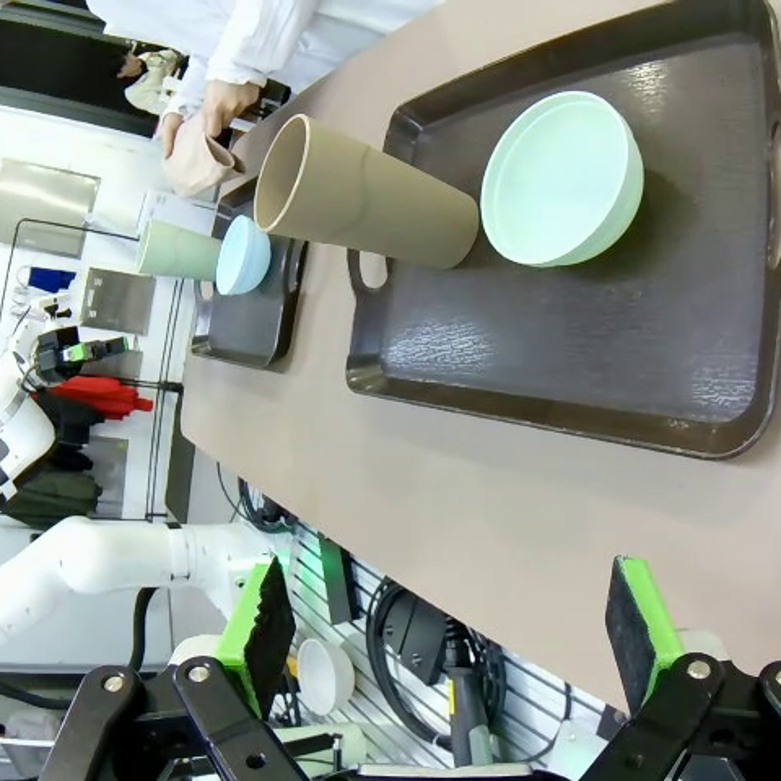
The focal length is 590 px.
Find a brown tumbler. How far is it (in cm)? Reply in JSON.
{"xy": [329, 187], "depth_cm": 36.2}
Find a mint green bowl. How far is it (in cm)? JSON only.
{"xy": [560, 194], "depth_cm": 37.2}
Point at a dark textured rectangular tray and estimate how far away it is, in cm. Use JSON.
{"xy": [645, 345], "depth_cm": 33.5}
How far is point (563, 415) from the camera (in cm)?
36.7
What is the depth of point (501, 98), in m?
0.45
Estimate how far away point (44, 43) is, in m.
3.02
